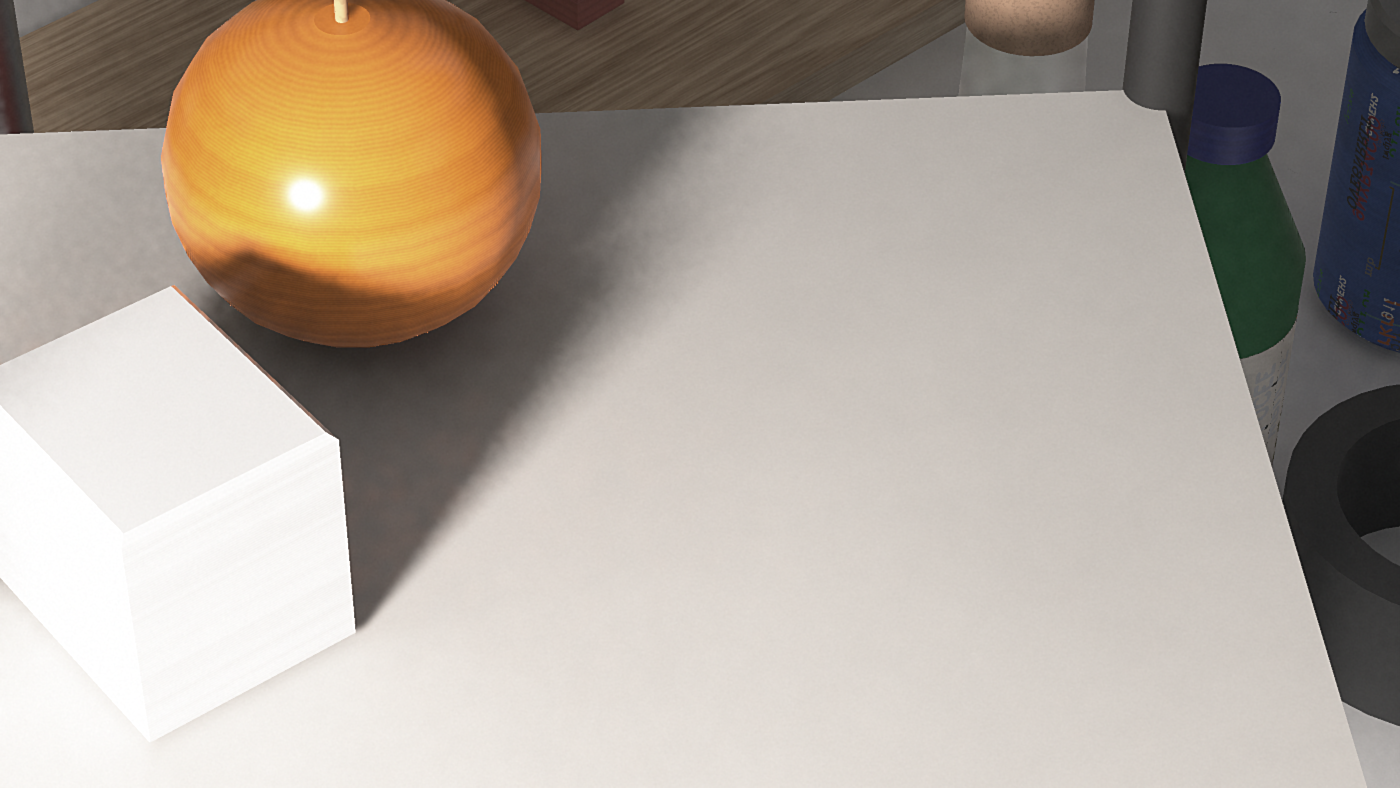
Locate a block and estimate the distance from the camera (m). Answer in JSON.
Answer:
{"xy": [170, 511], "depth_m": 0.538}

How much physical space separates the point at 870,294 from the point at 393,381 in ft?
0.312

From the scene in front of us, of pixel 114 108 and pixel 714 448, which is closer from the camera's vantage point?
pixel 714 448

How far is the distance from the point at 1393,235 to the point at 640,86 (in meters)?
0.281

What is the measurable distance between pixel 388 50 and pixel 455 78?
0.013 meters

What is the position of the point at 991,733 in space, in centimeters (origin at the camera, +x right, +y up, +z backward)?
(4.9, -5.8, -56.8)

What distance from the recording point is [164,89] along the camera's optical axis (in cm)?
121.1

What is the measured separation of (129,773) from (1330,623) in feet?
1.713

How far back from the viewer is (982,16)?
2.541 feet

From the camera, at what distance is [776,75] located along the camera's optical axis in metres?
1.220

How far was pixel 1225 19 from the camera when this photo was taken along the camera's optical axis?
1277 millimetres

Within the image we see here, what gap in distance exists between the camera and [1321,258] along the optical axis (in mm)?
1137

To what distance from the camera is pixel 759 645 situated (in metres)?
0.583

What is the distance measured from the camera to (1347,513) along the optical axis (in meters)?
1.050

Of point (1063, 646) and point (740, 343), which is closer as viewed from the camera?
point (1063, 646)

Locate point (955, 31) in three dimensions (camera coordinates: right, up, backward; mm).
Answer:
(97, 137, -1270)

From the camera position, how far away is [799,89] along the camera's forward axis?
1220mm

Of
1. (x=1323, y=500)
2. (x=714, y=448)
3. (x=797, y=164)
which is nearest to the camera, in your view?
(x=714, y=448)
